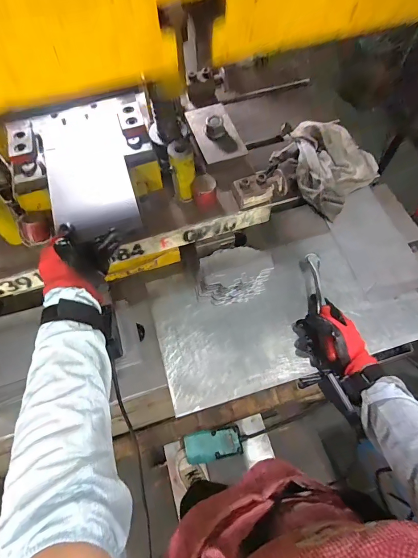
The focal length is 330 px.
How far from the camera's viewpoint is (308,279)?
65.8 centimetres

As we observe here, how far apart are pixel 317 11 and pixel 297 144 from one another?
0.589 meters

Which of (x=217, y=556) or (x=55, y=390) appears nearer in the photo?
(x=55, y=390)

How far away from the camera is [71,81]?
20.6cm

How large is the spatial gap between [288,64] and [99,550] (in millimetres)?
1106

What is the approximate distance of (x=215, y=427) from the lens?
4.005 ft

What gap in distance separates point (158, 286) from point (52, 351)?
0.349m

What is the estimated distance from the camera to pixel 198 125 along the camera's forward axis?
654 mm

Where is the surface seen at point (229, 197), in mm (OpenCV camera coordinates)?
(37, -148, 608)

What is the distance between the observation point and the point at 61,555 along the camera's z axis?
229mm

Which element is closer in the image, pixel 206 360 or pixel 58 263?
pixel 58 263

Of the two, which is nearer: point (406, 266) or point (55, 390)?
point (55, 390)

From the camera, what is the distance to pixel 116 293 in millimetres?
653

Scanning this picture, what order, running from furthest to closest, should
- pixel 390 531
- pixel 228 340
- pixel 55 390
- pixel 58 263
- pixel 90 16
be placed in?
pixel 228 340
pixel 58 263
pixel 55 390
pixel 390 531
pixel 90 16

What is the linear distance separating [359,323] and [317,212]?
10.15 inches

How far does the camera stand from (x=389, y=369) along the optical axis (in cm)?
153.2

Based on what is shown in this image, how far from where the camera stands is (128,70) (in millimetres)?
208

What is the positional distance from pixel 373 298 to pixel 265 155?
469 millimetres

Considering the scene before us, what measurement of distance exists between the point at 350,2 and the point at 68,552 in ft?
1.342

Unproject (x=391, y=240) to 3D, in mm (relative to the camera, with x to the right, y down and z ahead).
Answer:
(373, -79, 687)

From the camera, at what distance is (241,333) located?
62.9 centimetres

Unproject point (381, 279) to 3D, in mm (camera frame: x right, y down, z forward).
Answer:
(342, 0, 663)

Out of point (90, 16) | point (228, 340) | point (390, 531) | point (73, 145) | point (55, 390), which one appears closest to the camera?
point (90, 16)
